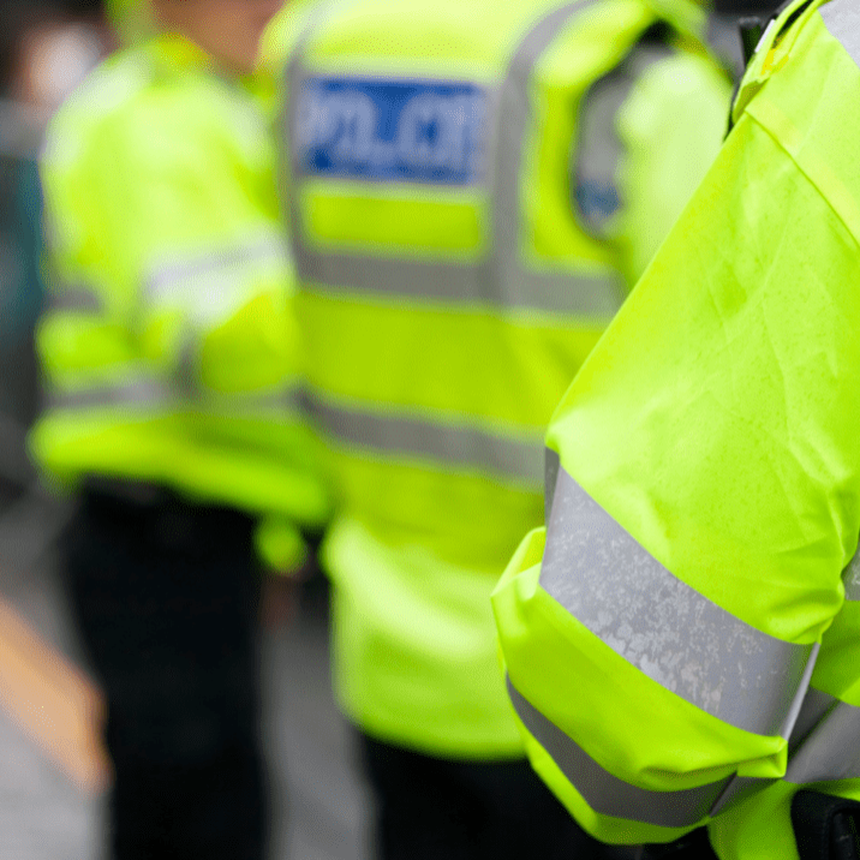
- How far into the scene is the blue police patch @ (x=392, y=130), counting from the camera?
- 2.2 metres
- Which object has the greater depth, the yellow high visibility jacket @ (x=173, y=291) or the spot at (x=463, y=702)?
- the yellow high visibility jacket @ (x=173, y=291)
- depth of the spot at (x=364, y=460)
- 2.3 metres
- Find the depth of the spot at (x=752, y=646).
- 1.5 metres
